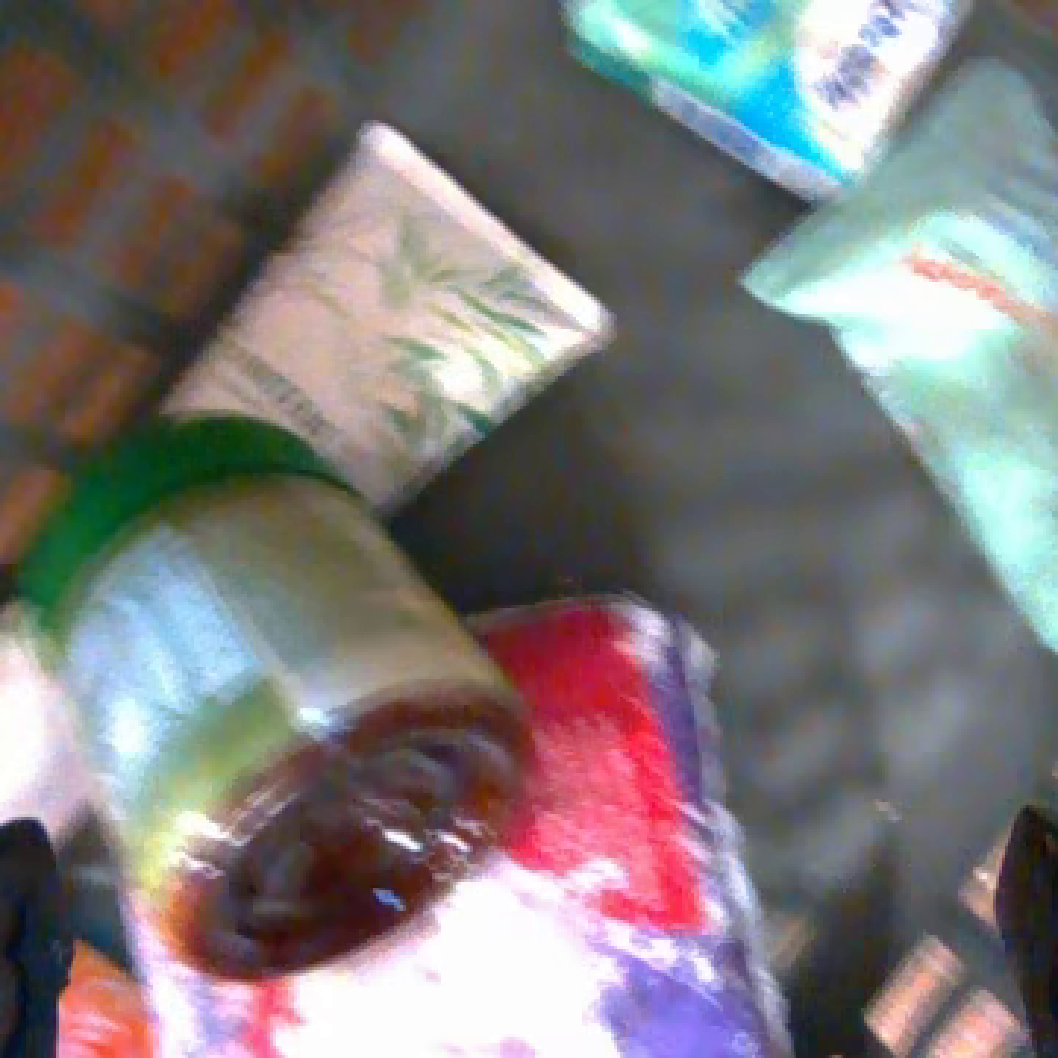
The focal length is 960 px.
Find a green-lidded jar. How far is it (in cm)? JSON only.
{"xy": [295, 700], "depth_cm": 13.4}
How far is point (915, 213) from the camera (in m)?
0.21
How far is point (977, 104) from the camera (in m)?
0.22
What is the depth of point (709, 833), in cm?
19.5
